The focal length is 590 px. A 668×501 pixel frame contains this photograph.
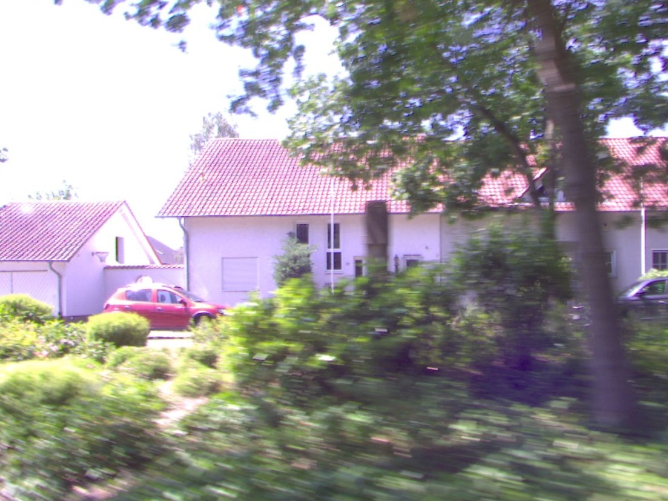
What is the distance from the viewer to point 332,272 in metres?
23.9

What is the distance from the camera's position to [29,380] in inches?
233

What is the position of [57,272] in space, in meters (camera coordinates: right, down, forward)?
(-9.81, 0.81, 22.40)

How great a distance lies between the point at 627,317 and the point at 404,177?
29.4 ft

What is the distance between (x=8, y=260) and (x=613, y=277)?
2278 centimetres

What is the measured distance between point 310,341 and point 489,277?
2918mm

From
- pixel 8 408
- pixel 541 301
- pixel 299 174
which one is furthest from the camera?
pixel 299 174

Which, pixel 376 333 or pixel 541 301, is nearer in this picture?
pixel 376 333

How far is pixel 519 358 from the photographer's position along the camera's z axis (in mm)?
7749

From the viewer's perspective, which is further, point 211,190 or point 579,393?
point 211,190

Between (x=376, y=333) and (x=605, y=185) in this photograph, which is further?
(x=376, y=333)

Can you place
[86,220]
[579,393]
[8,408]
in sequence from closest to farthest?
1. [8,408]
2. [579,393]
3. [86,220]

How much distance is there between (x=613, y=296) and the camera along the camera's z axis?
4.49m

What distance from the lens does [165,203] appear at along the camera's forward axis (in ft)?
81.6

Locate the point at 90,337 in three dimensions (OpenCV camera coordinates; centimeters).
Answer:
(-488, 171, 1246)

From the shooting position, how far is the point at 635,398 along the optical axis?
14.3 ft

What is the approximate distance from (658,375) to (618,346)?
3.07 m

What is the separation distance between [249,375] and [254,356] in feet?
1.19

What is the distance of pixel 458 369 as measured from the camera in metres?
7.92

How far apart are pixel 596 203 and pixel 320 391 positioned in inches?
126

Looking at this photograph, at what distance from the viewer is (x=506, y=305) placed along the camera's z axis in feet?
24.6

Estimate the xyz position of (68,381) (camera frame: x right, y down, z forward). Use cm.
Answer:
(-262, 126, 615)

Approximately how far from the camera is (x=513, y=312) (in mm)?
7351
